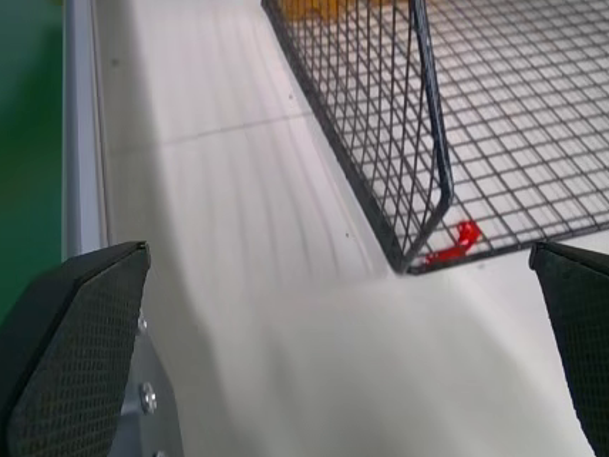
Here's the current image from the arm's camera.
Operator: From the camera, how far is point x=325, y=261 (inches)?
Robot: Estimated at 9.5 in.
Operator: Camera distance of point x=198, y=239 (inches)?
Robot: It's 9.9 in away.
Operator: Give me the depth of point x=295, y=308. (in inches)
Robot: It's about 8.9 in away.
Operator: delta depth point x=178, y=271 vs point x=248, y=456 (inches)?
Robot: About 2.1 in further away.
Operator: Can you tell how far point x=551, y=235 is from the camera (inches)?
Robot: 9.7 in, roughly.
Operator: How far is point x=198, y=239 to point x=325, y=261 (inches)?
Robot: Somewhere around 2.3 in.
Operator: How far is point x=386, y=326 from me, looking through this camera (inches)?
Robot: That's 8.6 in.
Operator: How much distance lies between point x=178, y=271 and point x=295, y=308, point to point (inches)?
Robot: About 2.1 in apart.
